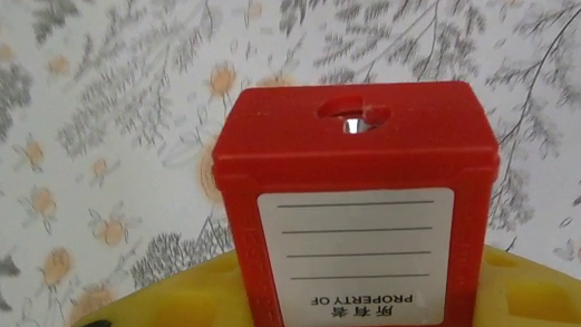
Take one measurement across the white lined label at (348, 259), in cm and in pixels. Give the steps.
Real size: about 2.7 cm
Edge pixels: (271, 262), (447, 256)
Size in the image = sqrt((447 - 271)^2 + (262 - 256)^2) = 176 px
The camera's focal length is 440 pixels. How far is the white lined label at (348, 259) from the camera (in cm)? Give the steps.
Distance from the camera = focal length * real size / size in the image = 440 * 2.7 / 176 = 6.8 cm
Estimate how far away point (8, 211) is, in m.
0.265
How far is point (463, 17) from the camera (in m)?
0.232
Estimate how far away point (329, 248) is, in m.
0.065
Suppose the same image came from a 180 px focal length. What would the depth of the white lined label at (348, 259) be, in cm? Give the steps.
Distance from the camera = focal length * real size / size in the image = 180 * 2.7 / 176 = 2.8 cm
